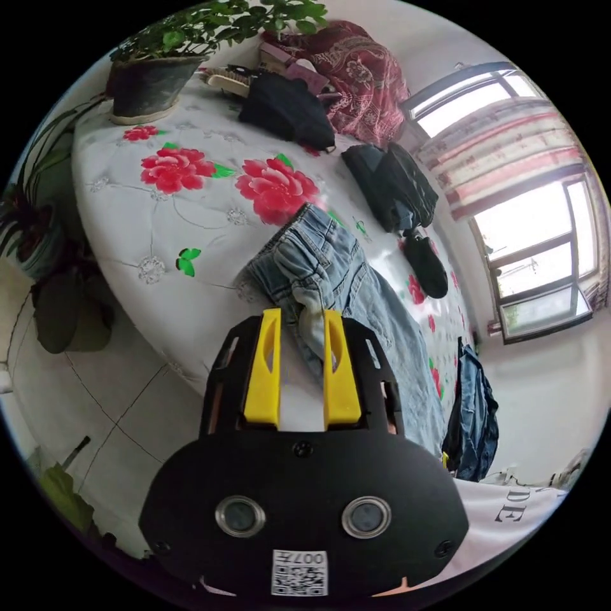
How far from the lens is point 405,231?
593mm

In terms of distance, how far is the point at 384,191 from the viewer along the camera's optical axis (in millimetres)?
430

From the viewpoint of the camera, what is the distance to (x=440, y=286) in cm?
56.1

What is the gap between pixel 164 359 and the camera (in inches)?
5.51

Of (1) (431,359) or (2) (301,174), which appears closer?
(2) (301,174)

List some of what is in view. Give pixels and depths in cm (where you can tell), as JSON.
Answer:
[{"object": "white flower-printed bed", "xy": [159, 210], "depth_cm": 15.5}, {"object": "light blue denim pants", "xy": [331, 273]}]

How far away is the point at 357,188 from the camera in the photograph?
476mm

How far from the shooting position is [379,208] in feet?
1.534

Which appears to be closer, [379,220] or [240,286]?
[240,286]

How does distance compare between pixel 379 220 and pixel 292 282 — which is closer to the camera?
pixel 292 282

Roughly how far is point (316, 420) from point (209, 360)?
162 millimetres

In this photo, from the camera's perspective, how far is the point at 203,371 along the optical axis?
16.0cm

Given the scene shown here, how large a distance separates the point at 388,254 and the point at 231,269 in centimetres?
44.6

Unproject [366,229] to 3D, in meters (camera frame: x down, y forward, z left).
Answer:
(-0.216, 0.435, -0.158)

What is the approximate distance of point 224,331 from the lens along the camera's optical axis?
18.1 centimetres

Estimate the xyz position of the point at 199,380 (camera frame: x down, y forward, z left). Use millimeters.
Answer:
(71, 156, 110)

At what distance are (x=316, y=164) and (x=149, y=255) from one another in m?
0.439

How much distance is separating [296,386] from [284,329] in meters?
0.074
